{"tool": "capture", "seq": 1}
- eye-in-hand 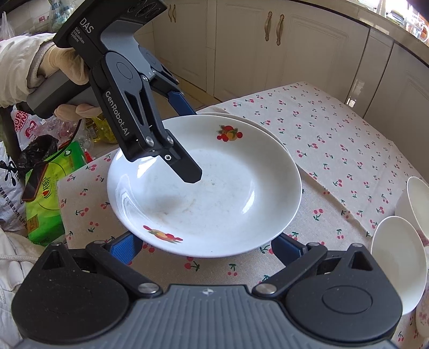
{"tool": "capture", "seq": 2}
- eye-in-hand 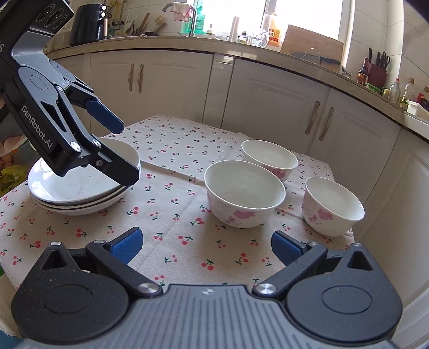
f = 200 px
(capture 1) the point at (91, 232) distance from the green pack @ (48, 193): 46.7 cm
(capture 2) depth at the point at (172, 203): 28.0 cm
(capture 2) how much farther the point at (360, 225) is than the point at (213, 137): 21.3 cm
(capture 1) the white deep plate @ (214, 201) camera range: 16.3 cm
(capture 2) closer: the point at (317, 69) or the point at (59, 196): the point at (59, 196)
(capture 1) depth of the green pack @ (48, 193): 48.0 cm
